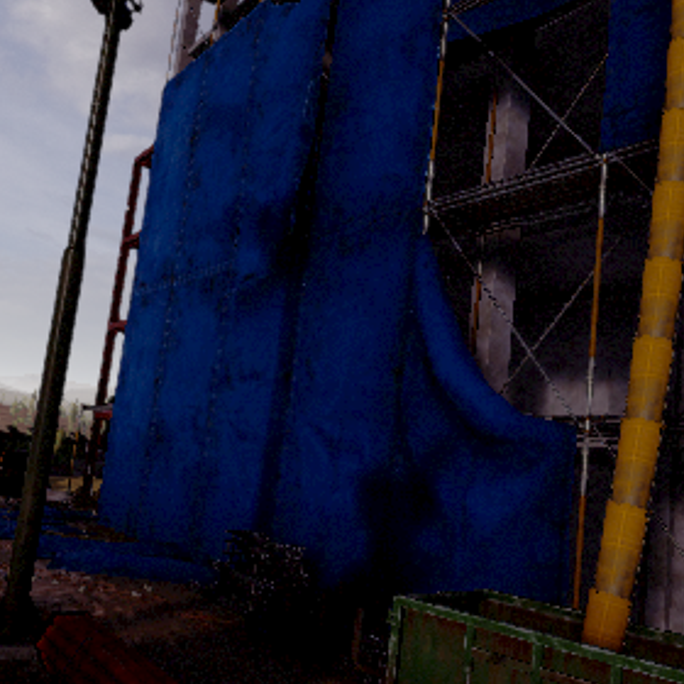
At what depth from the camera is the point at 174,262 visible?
2500cm

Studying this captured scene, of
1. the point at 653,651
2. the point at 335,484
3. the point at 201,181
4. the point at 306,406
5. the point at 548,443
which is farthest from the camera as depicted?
the point at 201,181

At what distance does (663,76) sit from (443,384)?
5511 mm

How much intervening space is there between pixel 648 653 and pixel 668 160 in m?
5.85

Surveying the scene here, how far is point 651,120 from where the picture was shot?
1094 centimetres

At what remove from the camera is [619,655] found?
23.4 feet

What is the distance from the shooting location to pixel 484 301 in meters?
15.6

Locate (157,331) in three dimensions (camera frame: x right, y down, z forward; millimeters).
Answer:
(-5940, -362, 25168)

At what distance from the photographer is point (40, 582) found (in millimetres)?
15748

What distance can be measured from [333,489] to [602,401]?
6.68 m

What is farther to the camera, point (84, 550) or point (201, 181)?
point (201, 181)

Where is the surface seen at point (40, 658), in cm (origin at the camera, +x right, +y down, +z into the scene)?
(-389, 408, 1011)

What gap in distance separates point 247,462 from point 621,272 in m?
9.46

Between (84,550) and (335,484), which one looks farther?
(84,550)

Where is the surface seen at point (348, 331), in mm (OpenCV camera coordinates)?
(128, -233, 16202)

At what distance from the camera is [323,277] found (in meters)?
17.4

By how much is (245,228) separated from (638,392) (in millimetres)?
13033

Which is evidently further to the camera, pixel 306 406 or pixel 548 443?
pixel 306 406

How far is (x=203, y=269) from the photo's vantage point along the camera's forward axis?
2294 cm

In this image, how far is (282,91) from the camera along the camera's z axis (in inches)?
792

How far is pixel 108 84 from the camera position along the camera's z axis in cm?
1217

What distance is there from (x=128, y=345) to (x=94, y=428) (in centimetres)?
929

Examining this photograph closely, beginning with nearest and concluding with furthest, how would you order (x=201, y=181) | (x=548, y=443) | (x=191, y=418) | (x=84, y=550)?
(x=548, y=443)
(x=84, y=550)
(x=191, y=418)
(x=201, y=181)
